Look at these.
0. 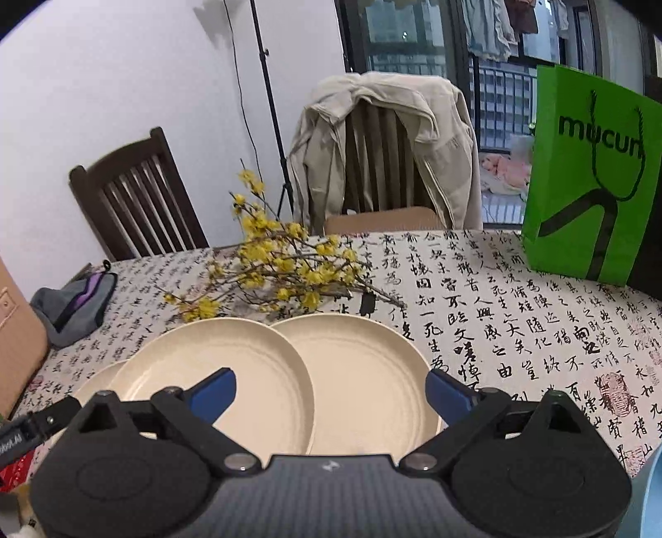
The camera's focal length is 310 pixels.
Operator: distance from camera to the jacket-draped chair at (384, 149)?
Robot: 96.3 cm
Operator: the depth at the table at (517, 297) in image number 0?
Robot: 32.8 cm
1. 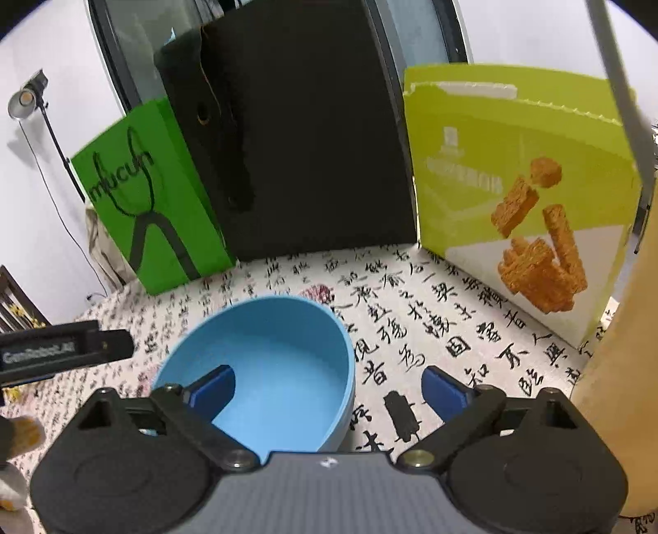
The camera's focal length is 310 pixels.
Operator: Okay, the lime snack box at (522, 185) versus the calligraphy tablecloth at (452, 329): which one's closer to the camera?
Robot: the lime snack box
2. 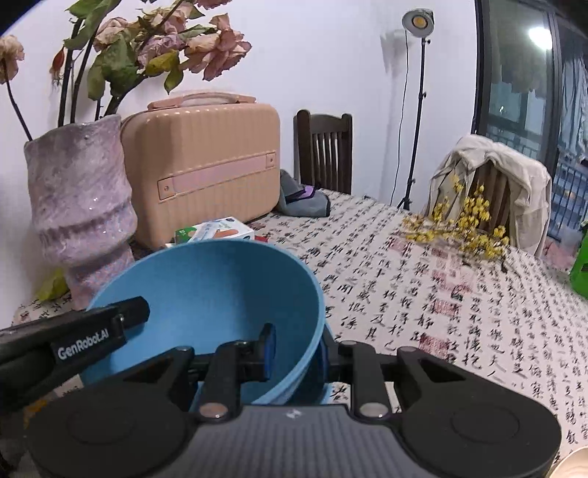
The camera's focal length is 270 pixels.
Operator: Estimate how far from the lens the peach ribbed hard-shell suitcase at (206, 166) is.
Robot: 40.5 cm
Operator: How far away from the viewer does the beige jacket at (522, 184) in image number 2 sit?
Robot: 85.3 cm
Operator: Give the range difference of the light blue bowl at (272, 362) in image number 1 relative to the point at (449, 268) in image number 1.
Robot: -5.7 cm
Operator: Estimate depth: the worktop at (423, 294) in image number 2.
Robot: 38.0 cm
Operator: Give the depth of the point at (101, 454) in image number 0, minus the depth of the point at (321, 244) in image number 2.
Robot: -45.4 cm
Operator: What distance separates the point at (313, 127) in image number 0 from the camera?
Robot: 90.6 cm
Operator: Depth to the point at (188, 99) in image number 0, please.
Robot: 98.4 cm
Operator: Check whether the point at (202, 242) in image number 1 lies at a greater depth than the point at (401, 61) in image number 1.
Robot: no
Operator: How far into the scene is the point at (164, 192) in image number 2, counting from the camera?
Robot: 36.0 cm
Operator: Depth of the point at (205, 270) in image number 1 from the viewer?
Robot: 44.3 cm
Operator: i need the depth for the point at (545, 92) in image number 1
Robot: 12.2 cm
